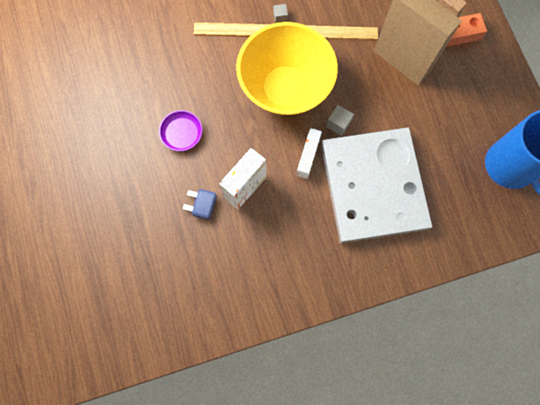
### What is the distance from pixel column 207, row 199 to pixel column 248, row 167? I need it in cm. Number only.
10

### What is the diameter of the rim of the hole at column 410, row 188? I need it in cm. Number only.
2

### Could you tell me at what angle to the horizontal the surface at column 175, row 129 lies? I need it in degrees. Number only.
0

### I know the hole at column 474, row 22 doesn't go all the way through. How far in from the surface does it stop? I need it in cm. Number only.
1

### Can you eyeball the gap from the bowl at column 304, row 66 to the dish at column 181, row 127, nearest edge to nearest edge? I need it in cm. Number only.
9

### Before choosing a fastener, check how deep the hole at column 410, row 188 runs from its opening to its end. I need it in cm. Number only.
2

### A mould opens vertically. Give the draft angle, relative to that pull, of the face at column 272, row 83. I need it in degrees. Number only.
90

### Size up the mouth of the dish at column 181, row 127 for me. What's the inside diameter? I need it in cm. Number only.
6

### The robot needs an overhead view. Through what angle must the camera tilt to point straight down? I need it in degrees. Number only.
14

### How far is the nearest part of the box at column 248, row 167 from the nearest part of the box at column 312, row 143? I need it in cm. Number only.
5

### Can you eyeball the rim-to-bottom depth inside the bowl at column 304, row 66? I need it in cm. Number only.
6

